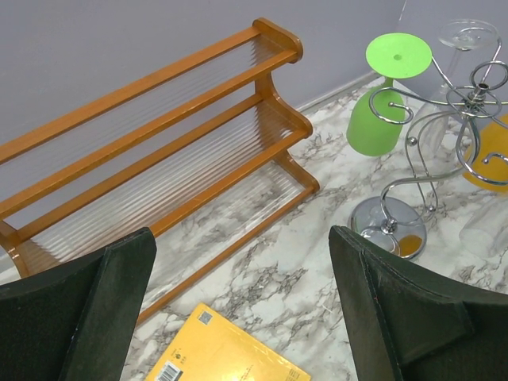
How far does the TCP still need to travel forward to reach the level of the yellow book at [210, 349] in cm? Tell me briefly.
Roughly 4.7 cm ahead of the tips.
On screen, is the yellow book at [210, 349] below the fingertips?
Yes.
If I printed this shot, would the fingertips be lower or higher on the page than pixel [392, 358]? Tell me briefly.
In the shot, the fingertips appear higher than pixel [392, 358].
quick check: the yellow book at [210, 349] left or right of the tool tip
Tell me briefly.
Left.
